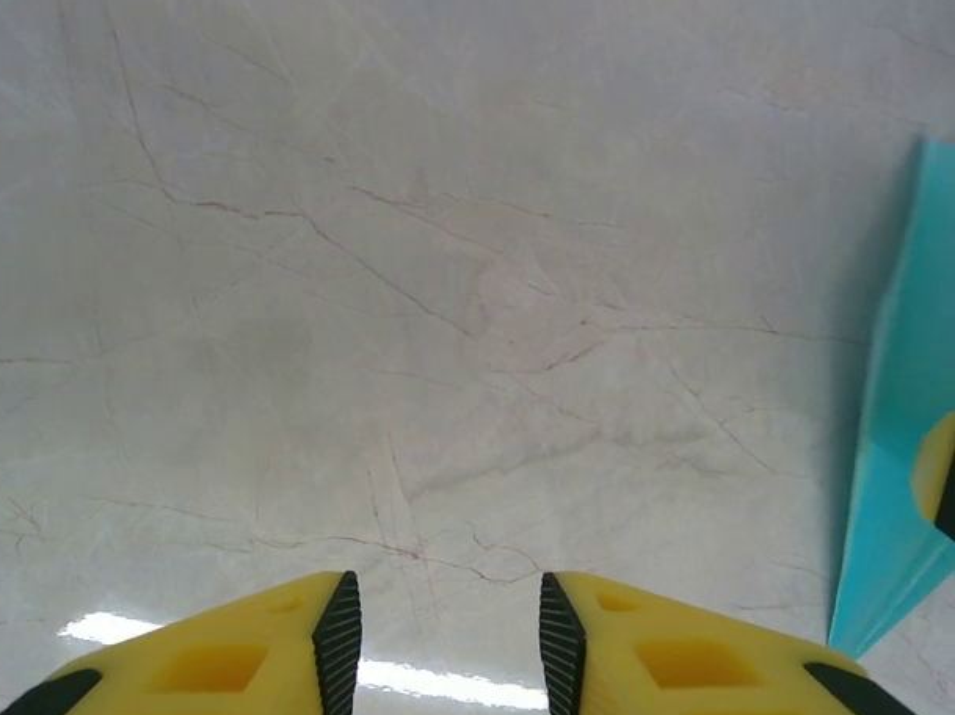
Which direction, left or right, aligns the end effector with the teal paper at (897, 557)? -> Right
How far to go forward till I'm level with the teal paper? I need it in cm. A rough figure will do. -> Approx. 11 cm
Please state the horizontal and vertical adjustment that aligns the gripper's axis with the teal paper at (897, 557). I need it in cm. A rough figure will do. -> 18 cm to the right, 10 cm down
